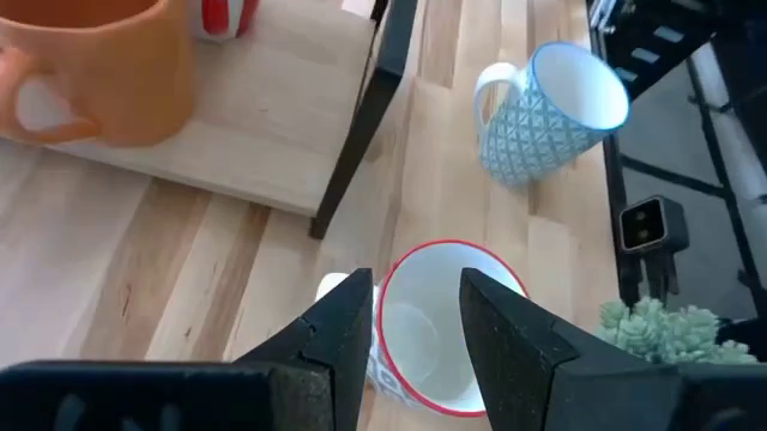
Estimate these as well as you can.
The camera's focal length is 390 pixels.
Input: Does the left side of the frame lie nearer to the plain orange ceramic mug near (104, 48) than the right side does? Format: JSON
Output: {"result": "yes"}
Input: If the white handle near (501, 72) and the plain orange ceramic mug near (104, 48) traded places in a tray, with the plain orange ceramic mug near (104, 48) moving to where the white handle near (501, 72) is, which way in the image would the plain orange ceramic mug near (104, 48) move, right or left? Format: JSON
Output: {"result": "right"}
